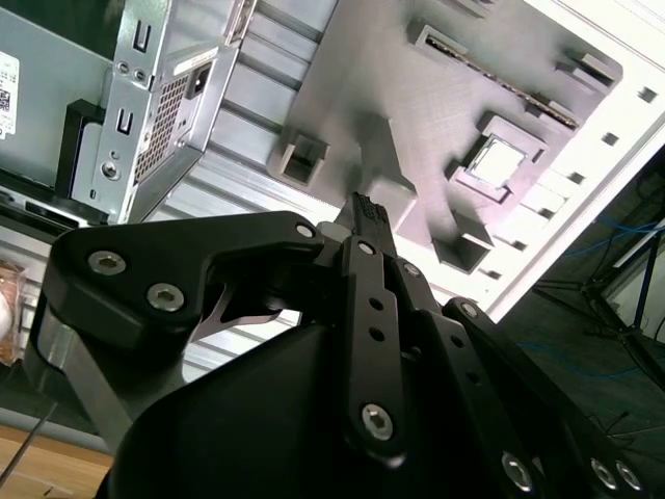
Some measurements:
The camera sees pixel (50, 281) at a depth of 7.2 centimetres.
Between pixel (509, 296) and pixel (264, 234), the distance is 39.6 centimetres.
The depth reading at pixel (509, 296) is 43.9 centimetres.
